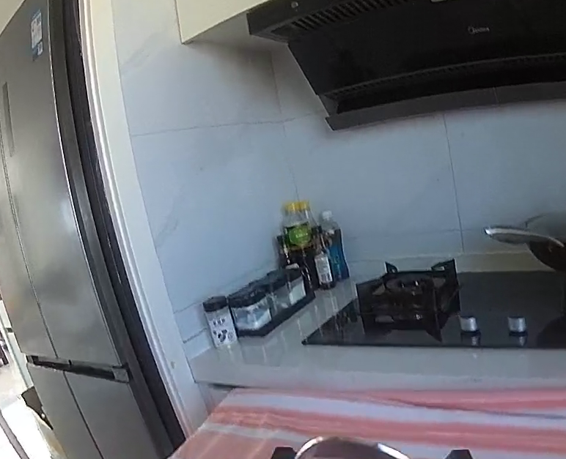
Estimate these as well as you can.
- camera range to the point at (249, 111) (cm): 124.9
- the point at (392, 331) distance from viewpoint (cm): 84.2
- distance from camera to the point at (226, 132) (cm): 116.5
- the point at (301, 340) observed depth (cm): 91.1
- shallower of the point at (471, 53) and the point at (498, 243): point at (471, 53)
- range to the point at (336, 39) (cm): 101.4
